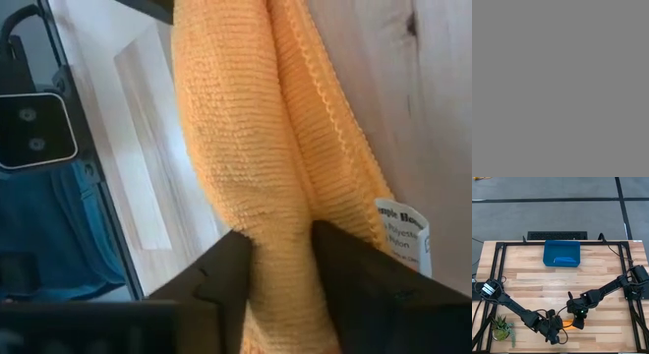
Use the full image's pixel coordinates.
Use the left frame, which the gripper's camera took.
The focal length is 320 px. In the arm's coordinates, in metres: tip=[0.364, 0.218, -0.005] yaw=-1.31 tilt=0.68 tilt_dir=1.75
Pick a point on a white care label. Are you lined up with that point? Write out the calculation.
White care label: pixel (407, 231)
Spot straight below the gripper: (287, 230)
Gap right in the image: about 0.039 m
Gap up in the image: about 0.013 m
Image right, in the arm's axes = (cos(yaw), sin(yaw)) = (cos(-1.31), sin(-1.31)) = (0.258, -0.966)
Image up, in the arm's axes = (-sin(yaw), cos(yaw)) = (0.966, 0.258)
Move = gap right * image right + gap up * image up = 0.039 * (0.258, -0.966) + 0.013 * (0.966, 0.258) = (0.023, -0.034) m
Goal = tip + move = (0.364, 0.218) + (0.023, -0.034) = (0.387, 0.184) m
Length of the move = sqrt(0.023^2 + (-0.034)^2) = 0.041 m
Lined up (within 0.02 m)? 0.041 >= 0.02, so no
